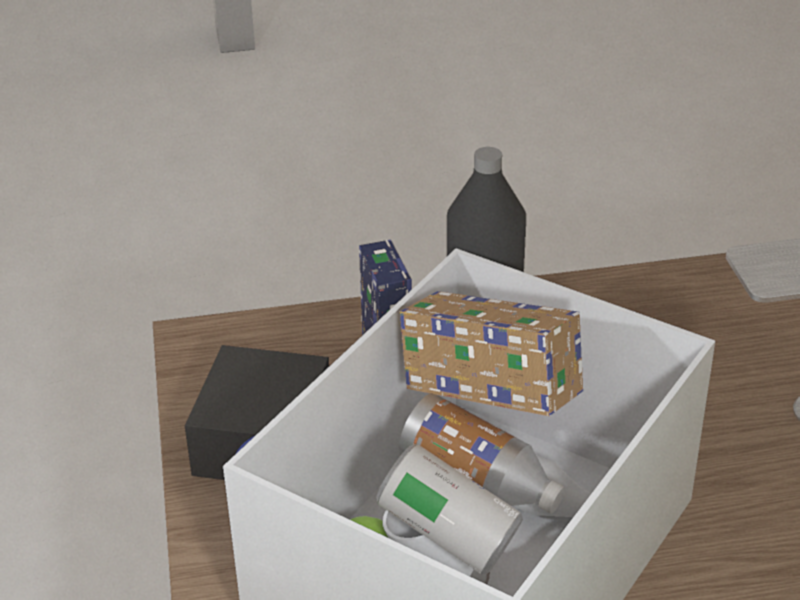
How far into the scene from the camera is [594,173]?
3232 mm

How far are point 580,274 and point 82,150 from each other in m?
1.79

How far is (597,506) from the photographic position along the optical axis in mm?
1253

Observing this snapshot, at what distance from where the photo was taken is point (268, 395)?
157.6cm

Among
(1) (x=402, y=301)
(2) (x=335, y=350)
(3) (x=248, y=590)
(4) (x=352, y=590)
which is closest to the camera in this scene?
(4) (x=352, y=590)

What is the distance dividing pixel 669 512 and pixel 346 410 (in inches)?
13.92

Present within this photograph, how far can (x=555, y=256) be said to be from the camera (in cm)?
297.7

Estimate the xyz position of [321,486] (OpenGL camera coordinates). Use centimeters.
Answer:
(-7.9, -18.9, -144.5)

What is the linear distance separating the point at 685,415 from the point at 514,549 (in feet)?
0.76

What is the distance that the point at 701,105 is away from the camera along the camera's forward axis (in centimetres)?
347.1

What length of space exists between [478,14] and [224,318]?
2.26 meters

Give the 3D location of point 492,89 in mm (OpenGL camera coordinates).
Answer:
(230, 523, -3550)

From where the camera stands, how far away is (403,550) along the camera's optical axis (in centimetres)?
119.7

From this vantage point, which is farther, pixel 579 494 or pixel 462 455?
pixel 579 494

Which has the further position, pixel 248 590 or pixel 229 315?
pixel 229 315

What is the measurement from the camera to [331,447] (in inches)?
56.52

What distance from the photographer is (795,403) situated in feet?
5.43
